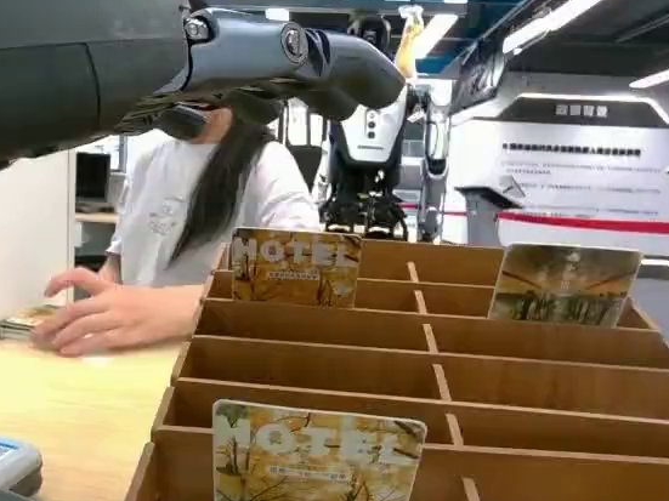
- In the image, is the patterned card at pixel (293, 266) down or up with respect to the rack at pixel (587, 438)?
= up
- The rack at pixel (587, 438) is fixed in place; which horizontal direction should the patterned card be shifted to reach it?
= right
